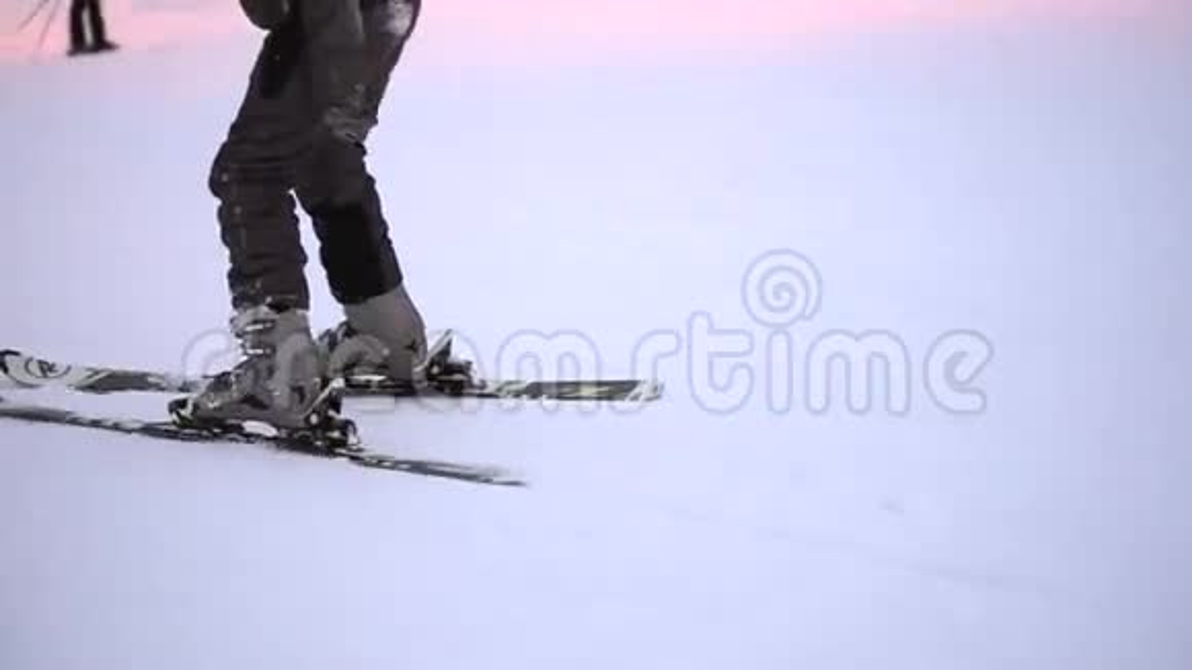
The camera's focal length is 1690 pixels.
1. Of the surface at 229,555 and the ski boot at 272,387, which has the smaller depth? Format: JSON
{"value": "surface at 229,555"}
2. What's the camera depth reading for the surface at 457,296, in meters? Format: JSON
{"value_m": 3.76}
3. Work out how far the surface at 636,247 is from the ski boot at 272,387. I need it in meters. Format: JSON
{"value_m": 1.07}
